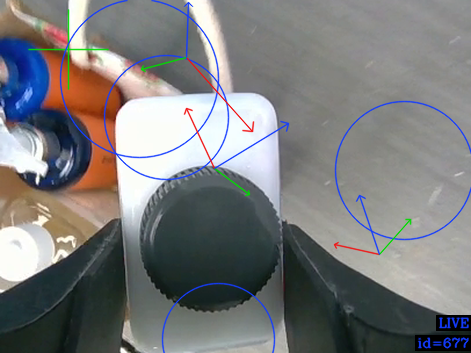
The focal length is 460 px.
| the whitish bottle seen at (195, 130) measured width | 0.043 m. |
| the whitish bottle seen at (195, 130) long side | 0.073 m. |
